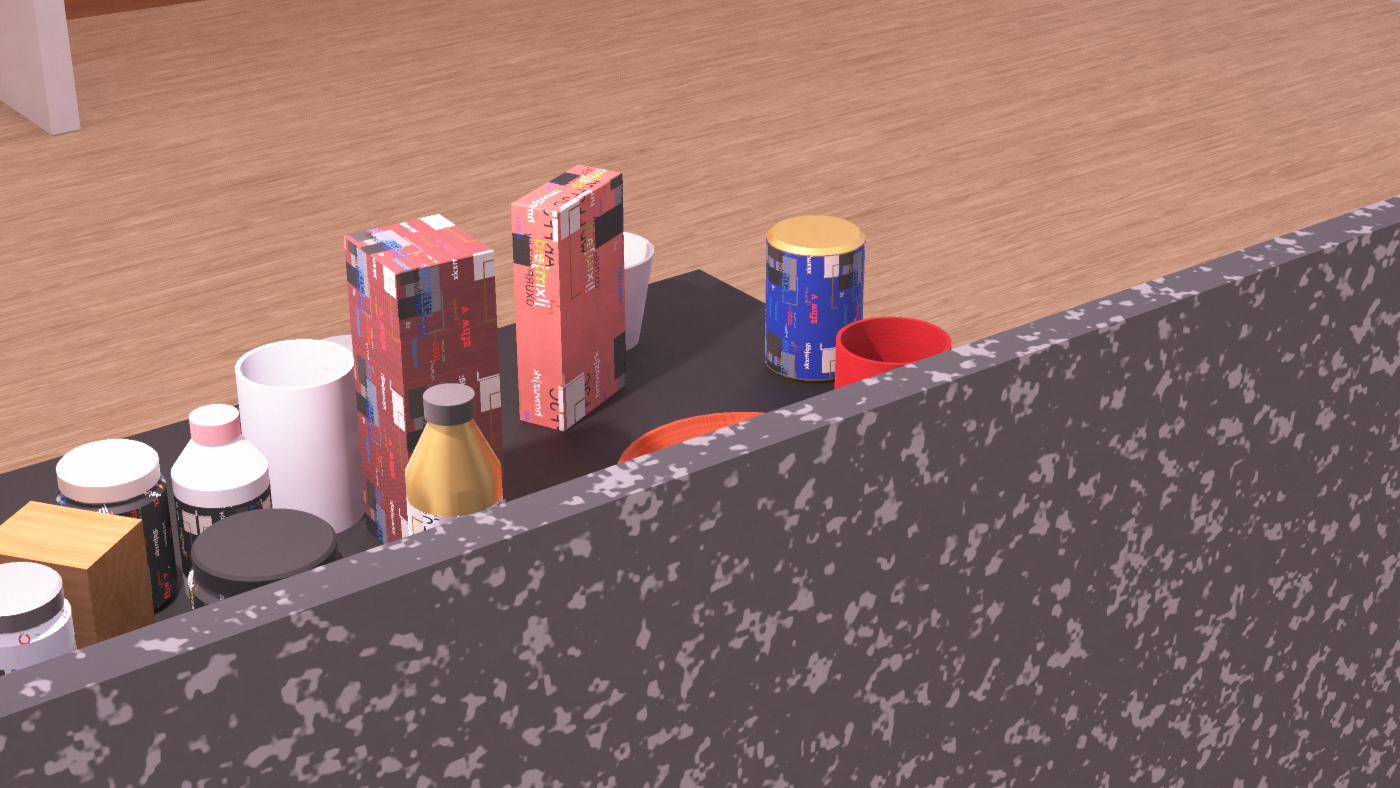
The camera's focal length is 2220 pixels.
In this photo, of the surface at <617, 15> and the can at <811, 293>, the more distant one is the surface at <617, 15>.
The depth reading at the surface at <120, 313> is 3.46 m.
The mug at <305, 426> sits 1.43 m from the camera.
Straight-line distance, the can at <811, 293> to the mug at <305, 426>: 0.41 m.
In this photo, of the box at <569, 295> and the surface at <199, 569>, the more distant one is the box at <569, 295>.
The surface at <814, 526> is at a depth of 0.78 m.
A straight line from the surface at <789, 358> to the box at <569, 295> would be 0.19 m long.
